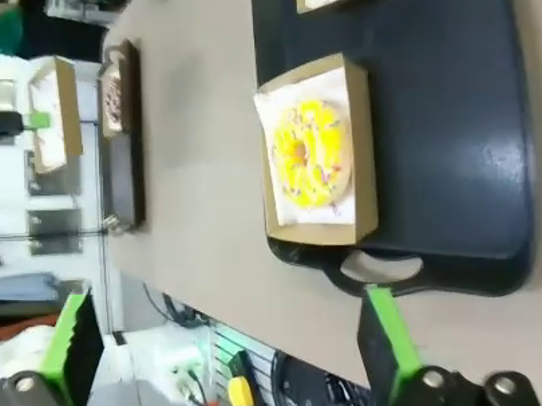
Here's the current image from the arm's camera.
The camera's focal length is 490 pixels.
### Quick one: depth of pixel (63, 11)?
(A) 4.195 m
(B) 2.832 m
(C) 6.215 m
B

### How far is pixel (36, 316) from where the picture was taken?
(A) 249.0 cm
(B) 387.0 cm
B

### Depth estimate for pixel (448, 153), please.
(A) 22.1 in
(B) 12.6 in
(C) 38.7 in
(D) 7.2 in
B

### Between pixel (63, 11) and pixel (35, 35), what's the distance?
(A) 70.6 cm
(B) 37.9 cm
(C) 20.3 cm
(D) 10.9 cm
B

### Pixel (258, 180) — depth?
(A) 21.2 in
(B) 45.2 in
A

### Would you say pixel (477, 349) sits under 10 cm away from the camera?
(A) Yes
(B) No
B

